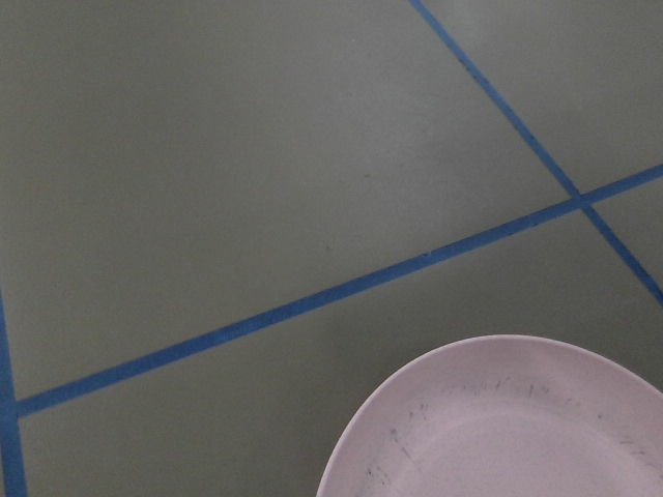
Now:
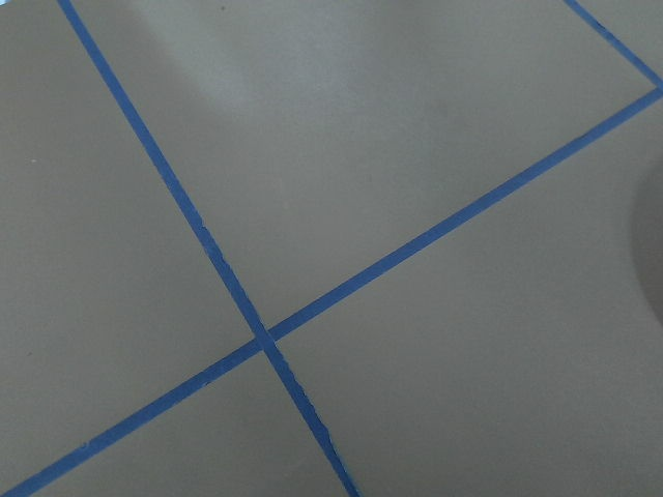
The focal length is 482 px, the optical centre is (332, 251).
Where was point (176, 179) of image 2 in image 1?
[480, 72]
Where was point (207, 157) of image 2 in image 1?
[505, 62]
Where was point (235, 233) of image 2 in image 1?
[539, 119]
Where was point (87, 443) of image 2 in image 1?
[427, 254]
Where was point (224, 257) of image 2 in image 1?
[532, 134]
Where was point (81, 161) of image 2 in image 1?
[394, 46]
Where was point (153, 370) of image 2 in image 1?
[481, 208]
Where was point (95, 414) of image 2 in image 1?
[431, 233]
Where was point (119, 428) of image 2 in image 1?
[456, 247]
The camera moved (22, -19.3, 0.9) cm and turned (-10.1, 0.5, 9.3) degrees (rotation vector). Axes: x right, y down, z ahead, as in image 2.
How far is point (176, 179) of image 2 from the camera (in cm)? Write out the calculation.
Same point in image 1: (480, 72)
Lens distortion: small
With the camera's turn undone = (480, 72) rotated by (10.1, -0.5, -9.3) degrees = (448, -56)
Disparity in x = 448 - 176 = 272 px
Pixels from centre = 448 - 332 = 116 px
Depth = (focal length * move right - pixels from centre * move ahead) / disparity = (482 * 22 - 116 * 0.9) / 272 = (10604 - 104.4) / 272 = 10499.6 / 272 = 38.6 cm
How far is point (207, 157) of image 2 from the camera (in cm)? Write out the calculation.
Same point in image 1: (505, 62)
Lens distortion: small
With the camera's turn undone = (505, 62) rotated by (10.1, -0.5, -9.3) degrees = (474, -72)
Disparity in x = 474 - 207 = 267 px
Pixels from centre = 474 - 332 = 142 px
Depth = (focal length * move right - pixels from centre * move ahead) / disparity = (482 * 22 - 142 * 0.9) / 267 = (10604 - 127.8) / 267 = 10476.2 / 267 = 39.2 cm
